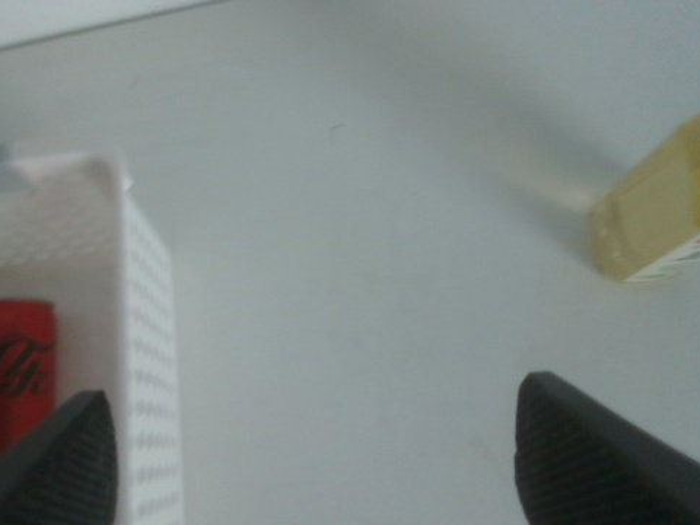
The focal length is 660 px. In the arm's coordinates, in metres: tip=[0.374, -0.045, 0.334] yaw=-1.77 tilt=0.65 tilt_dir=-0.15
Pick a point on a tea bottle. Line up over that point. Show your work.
Tea bottle: pixel (689, 212)
Going straight down, the gripper lands at: (332, 450)
Offset right in the picture ≈ 0.174 m
Offset up in the picture ≈ 0.104 m
Picture right, in the arm's axes = (cos(yaw), sin(yaw)) = (cos(-1.77), sin(-1.77)) = (-0.198, -0.980)
Picture up, in the arm's axes = (-sin(yaw), cos(yaw)) = (0.980, -0.198)
Move = offset right · picture right + offset up · picture up = 0.174 · (-0.198, -0.980) + 0.104 · (0.980, -0.198) = (0.067, -0.191) m
Goal = tip + move = (0.374, -0.045) + (0.067, -0.191) = (0.441, -0.236) m
Distance to move = √(0.067² + (-0.191)²) = 0.202 m
Already lined up (within 0.02 m)? 0.202 ≥ 0.02, so no
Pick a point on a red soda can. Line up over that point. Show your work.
Red soda can: pixel (0, 387)
Going straight down, the gripper lands at: (332, 450)
Offset right in the picture ≈ -0.180 m
Offset up in the picture ≈ 0.037 m
Picture right, in the arm's axes = (cos(yaw), sin(yaw)) = (cos(-1.77), sin(-1.77)) = (-0.198, -0.980)
Picture up, in the arm's axes = (-sin(yaw), cos(yaw)) = (0.980, -0.198)
Move = offset right · picture right + offset up · picture up = -0.180 · (-0.198, -0.980) + 0.037 · (0.980, -0.198) = (0.072, 0.169) m
Goal = tip + move = (0.374, -0.045) + (0.072, 0.169) = (0.446, 0.124) m
Distance to move = √(0.072² + 0.169²) = 0.184 m
Already lined up (within 0.02 m)? 0.184 ≥ 0.02, so no
